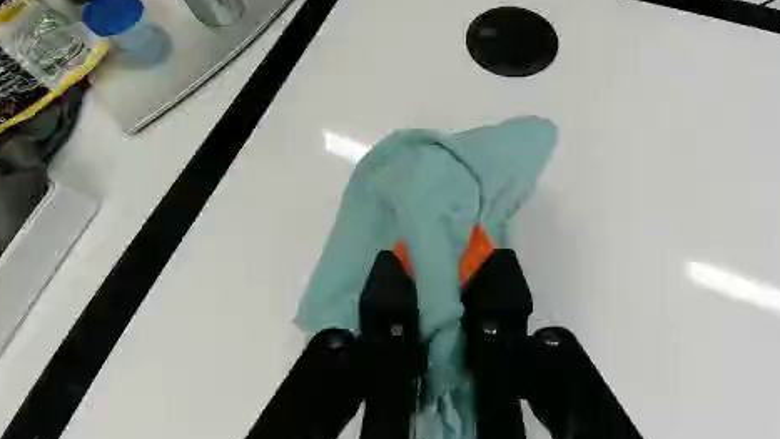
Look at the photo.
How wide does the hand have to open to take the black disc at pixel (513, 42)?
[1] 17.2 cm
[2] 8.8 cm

[2]

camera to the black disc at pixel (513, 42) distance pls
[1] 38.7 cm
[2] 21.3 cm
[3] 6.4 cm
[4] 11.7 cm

[1]

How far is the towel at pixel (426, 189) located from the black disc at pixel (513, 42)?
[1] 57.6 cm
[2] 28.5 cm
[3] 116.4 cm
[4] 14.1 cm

[2]

